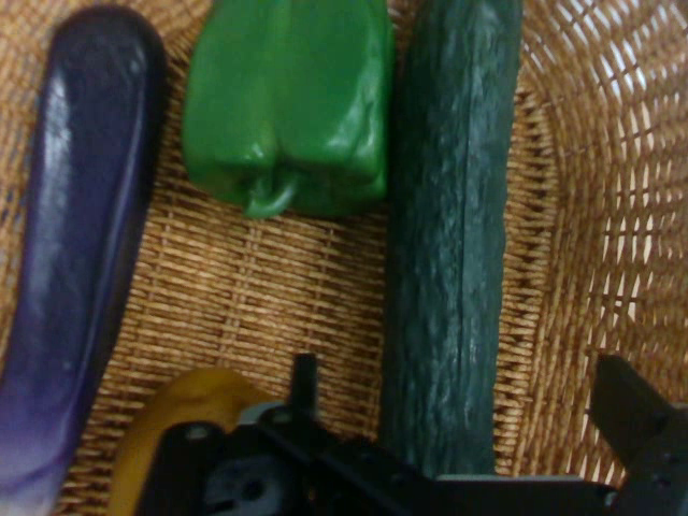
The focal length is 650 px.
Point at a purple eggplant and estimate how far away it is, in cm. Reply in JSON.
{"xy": [81, 247], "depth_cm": 21.5}
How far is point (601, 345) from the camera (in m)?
0.234
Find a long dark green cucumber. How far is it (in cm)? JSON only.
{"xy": [453, 214], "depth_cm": 20.3}
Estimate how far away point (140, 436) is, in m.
0.197
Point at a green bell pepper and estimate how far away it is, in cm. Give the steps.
Pixel: (286, 103)
Edges: (184, 109), (387, 109)
Apparent size = 387 - 184 = 203 px
True size ~ 6.1 cm
Distance from the camera = focal length * true size / apparent size = 650 * 6.1 / 203 = 19.5 cm
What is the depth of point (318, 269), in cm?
25.3
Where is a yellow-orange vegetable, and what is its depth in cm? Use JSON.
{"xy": [176, 414], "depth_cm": 19.6}
